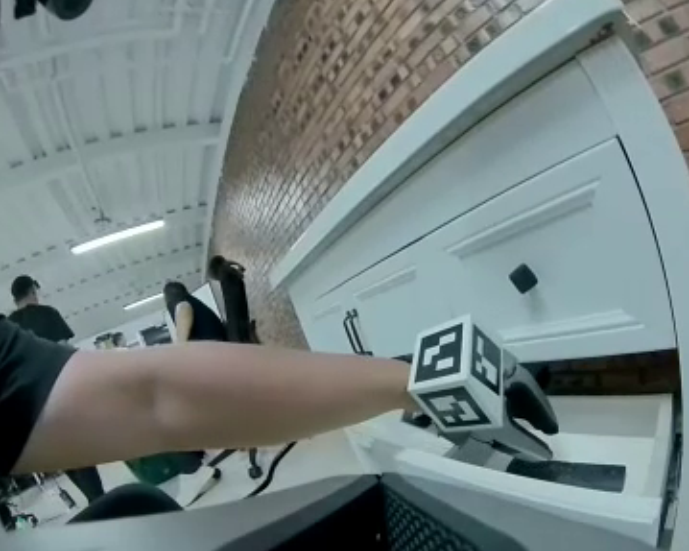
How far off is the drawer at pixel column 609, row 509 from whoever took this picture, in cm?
Around 9.5 cm.
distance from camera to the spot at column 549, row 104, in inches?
Around 10.0 in.
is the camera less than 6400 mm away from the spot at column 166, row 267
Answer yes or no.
Yes.
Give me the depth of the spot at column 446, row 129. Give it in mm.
Around 341 mm.
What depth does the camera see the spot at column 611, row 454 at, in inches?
Around 9.0 in.
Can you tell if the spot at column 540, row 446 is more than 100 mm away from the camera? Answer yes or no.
Yes.
